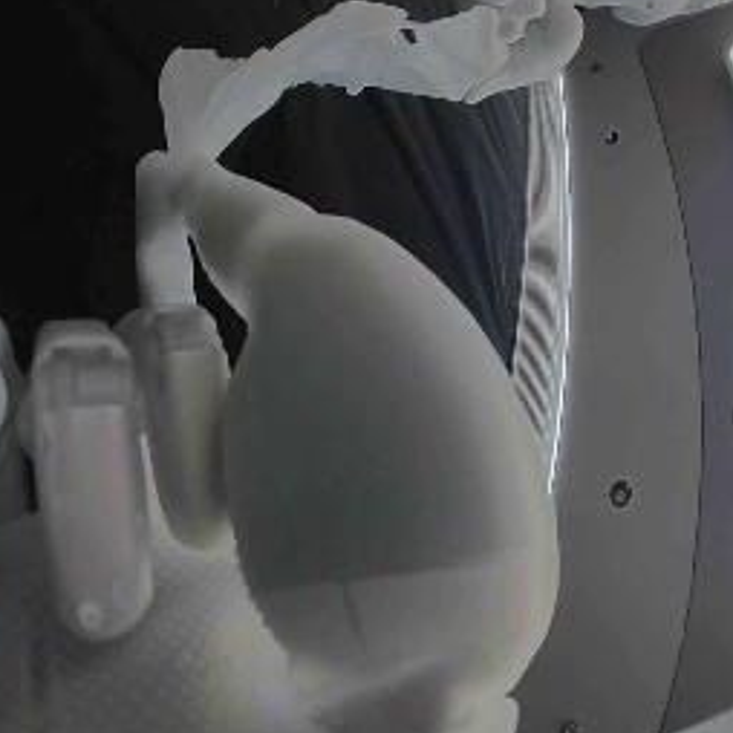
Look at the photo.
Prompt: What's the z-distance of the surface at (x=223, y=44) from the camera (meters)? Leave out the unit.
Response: 0.525

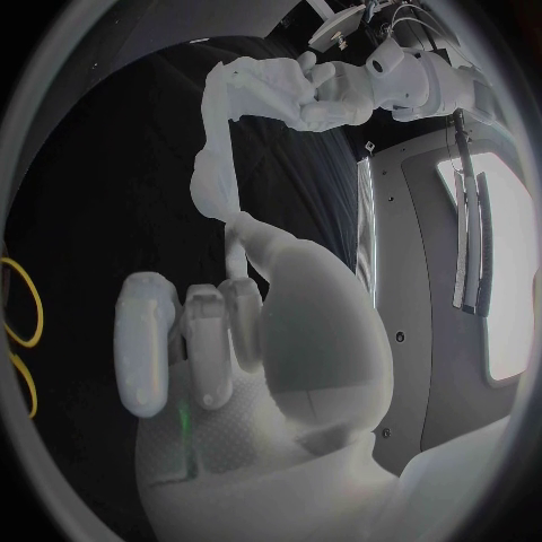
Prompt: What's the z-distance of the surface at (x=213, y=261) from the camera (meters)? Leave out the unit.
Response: 0.485

